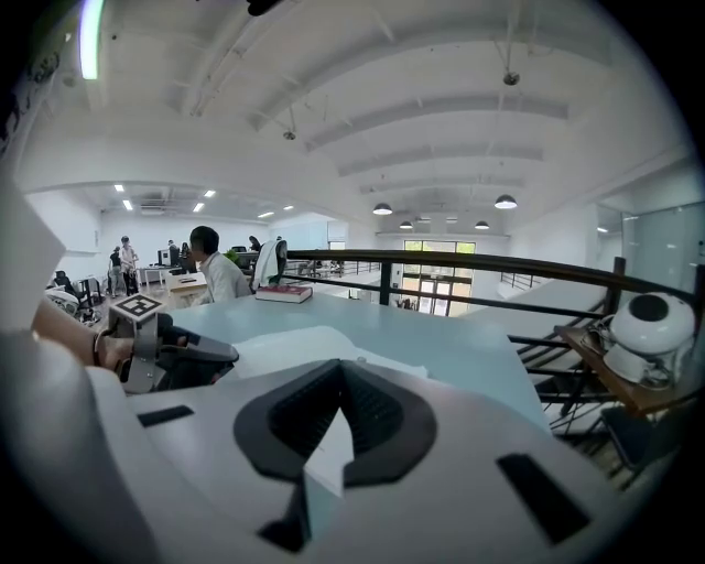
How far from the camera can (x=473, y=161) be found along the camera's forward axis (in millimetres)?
3092

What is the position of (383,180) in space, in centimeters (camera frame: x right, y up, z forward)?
(134.6, 337.1, 498.9)

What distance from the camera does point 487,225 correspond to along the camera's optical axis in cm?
465.5

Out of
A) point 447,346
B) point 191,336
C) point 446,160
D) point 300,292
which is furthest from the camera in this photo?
point 446,160

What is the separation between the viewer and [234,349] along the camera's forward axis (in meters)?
0.21

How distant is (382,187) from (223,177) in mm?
4694

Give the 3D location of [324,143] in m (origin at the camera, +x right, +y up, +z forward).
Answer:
(-0.447, 3.233, 3.263)

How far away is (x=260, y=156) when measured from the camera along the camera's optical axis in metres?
2.97

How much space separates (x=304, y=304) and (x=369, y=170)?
4877 millimetres

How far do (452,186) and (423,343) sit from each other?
5.95 meters

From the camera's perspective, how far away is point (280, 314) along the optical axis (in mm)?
662

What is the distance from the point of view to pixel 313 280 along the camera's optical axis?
4.371 ft

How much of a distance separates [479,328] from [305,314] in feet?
2.25

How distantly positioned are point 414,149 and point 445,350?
4872mm

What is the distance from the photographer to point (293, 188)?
3.86 m

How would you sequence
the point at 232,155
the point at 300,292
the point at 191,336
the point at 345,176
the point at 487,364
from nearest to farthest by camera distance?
the point at 191,336, the point at 487,364, the point at 300,292, the point at 232,155, the point at 345,176

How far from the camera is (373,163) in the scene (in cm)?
412.0

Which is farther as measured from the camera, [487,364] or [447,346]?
[447,346]

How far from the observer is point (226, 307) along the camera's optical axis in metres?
0.70

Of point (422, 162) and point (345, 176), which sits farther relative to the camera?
point (345, 176)

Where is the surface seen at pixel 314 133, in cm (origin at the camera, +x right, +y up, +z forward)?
(-65.9, 336.4, 305.2)

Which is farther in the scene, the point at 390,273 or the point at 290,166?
the point at 290,166

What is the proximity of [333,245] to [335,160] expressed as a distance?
9.406 ft
